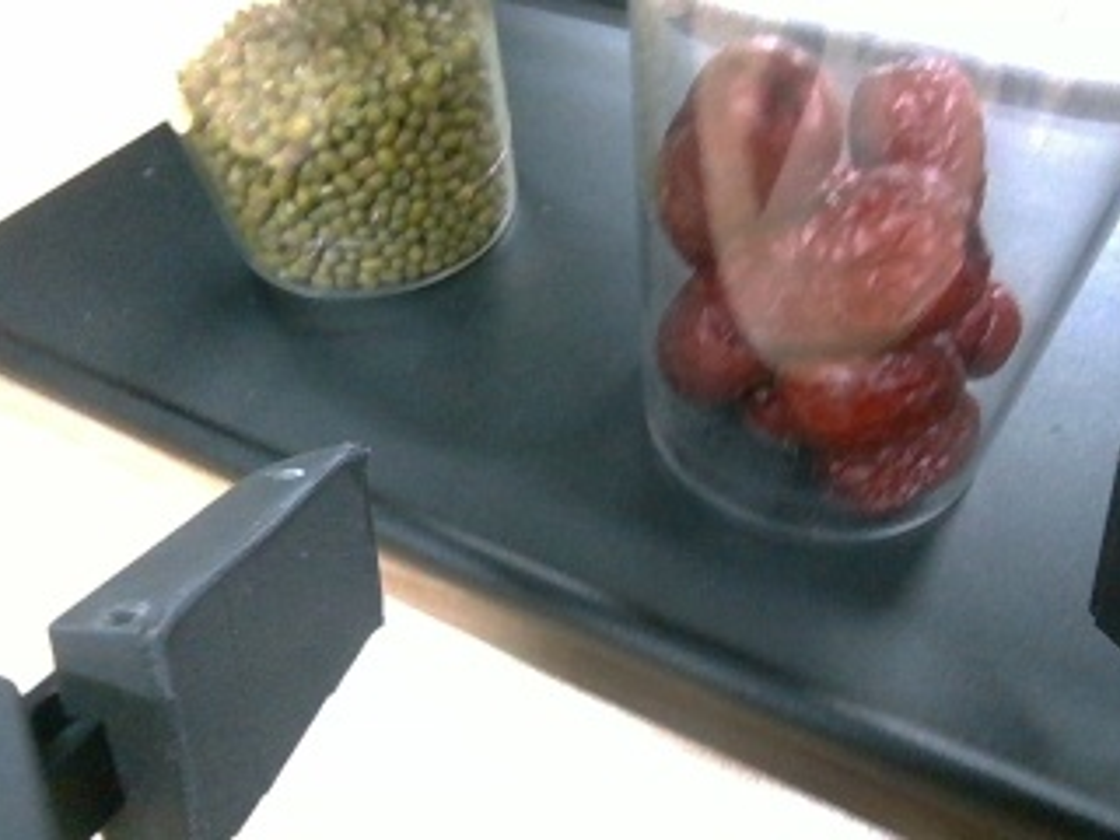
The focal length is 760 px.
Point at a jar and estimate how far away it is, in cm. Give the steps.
Pixel: (341, 124)
Opposite edges: (187, 148), (509, 148)
Apparent size = 509 - 187 = 322 px
Physical size ≈ 6.1 cm
Distance = focal length * physical size / apparent size = 760 * 6.1 / 322 = 14.4 cm
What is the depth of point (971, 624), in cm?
11.8
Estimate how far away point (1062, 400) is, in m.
0.15
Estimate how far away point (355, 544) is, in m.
0.08
